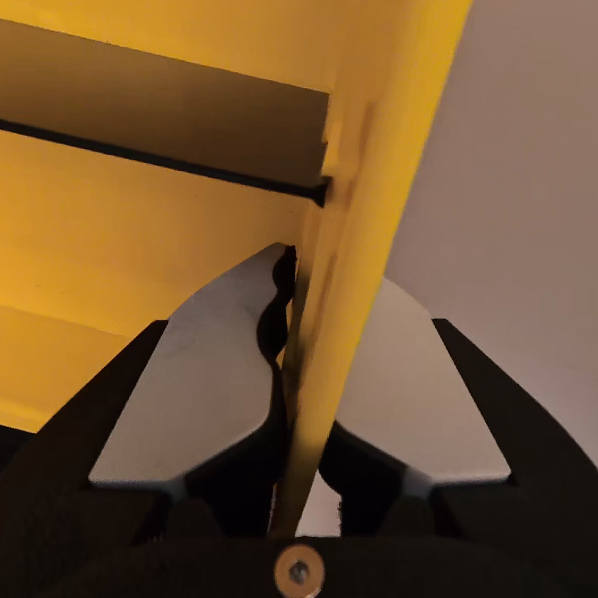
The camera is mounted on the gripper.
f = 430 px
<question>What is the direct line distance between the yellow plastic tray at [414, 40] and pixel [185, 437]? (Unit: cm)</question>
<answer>6.5 centimeters</answer>
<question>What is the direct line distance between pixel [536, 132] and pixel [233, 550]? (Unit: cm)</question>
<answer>13.9 centimeters</answer>
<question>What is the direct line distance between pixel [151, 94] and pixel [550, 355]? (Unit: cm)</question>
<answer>17.7 centimeters</answer>
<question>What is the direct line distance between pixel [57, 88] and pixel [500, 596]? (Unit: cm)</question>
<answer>12.5 centimeters</answer>
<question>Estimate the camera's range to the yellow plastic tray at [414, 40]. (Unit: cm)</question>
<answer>4.4 centimeters</answer>
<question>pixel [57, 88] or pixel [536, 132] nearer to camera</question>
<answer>pixel [57, 88]</answer>
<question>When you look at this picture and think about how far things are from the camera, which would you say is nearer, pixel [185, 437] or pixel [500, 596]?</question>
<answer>pixel [500, 596]</answer>
